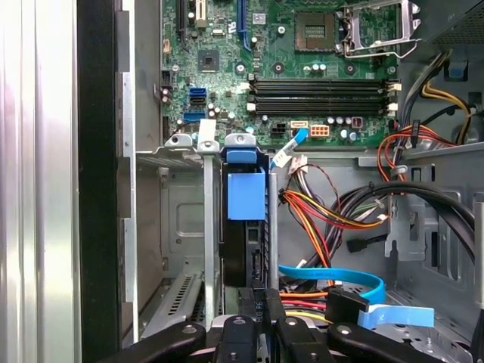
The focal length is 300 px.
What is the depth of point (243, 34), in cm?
30.1
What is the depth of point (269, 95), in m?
0.301
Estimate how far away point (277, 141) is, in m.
0.307
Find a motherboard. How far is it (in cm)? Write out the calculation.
Position in the image: (258, 66)
Endpoints: (161, 74), (396, 74)
Span in pixels = 396 - 161 = 235 px
Physical span ≈ 24.1 cm
Distance = focal length · physical span / span in pixels = 300 · 24.1 / 235 = 30.8 cm
